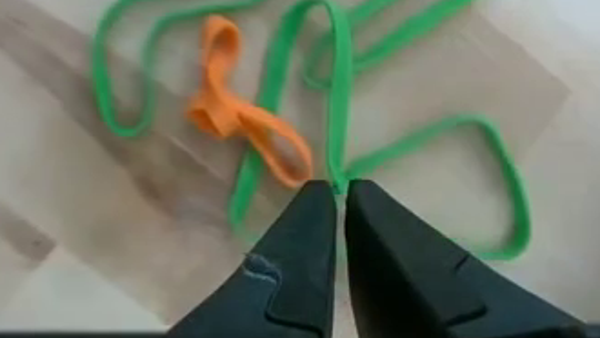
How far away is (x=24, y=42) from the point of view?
16.5 cm

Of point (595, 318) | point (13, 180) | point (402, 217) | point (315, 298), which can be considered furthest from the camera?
point (595, 318)

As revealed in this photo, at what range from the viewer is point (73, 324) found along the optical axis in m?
0.175

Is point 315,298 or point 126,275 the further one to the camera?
point 126,275

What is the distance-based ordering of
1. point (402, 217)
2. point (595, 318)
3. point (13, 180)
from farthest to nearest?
1. point (595, 318)
2. point (13, 180)
3. point (402, 217)

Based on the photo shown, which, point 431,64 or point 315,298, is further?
point 431,64

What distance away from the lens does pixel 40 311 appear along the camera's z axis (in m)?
0.174

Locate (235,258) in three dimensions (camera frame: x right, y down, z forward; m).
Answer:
(-0.019, 0.026, 0.177)

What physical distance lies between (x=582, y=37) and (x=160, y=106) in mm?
130

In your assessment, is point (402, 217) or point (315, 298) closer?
point (315, 298)

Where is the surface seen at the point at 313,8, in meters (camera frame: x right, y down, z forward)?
(0.004, -0.048, 0.171)

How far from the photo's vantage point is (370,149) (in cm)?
17.7

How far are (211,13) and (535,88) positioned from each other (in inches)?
3.96

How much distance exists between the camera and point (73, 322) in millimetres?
175

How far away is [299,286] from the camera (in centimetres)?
6.8

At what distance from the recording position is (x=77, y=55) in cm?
16.7

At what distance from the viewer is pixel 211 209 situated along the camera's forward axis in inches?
6.90

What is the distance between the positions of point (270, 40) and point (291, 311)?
0.394 ft

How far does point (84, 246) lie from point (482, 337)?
0.140 metres

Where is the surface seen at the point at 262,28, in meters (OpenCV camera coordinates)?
(-0.011, -0.041, 0.170)

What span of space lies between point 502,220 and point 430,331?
0.419 feet

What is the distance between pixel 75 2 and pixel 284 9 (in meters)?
0.061

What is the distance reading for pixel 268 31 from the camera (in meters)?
0.170
